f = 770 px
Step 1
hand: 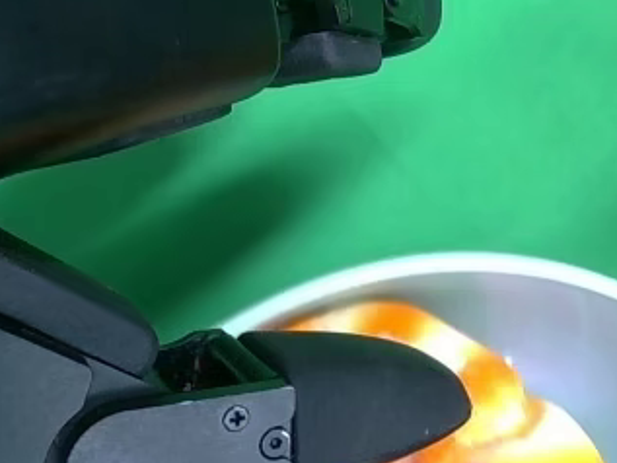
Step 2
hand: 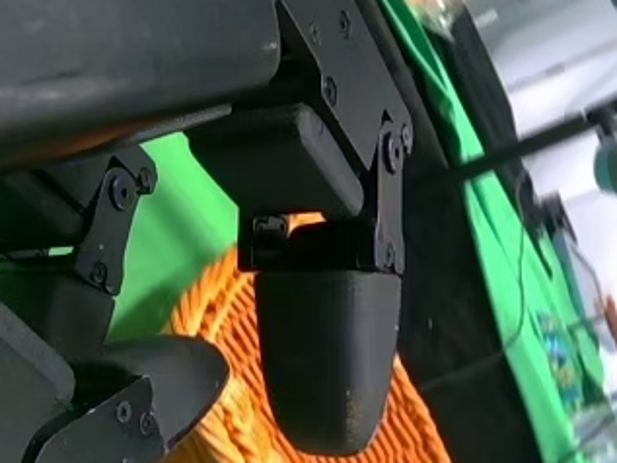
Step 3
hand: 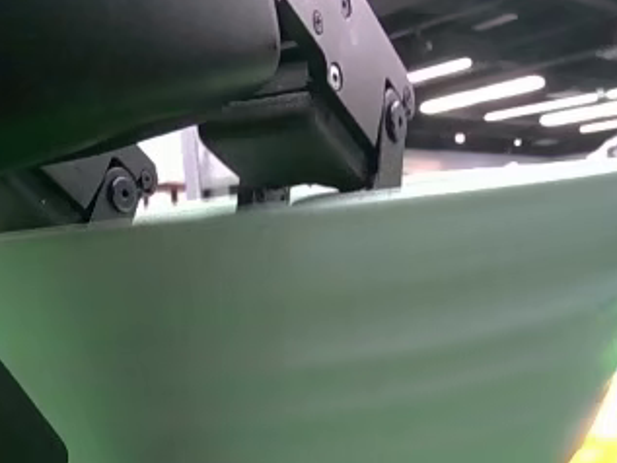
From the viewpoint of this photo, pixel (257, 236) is 96 millimeters away.
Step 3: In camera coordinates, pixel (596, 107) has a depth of 5975 millimeters.
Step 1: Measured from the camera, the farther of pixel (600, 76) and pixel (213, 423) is pixel (600, 76).
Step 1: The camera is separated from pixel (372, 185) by 247 millimeters.
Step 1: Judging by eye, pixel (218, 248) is 232 millimeters from the camera.
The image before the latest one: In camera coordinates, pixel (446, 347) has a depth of 946 millimeters.
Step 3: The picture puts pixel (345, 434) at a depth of 105 millimeters.
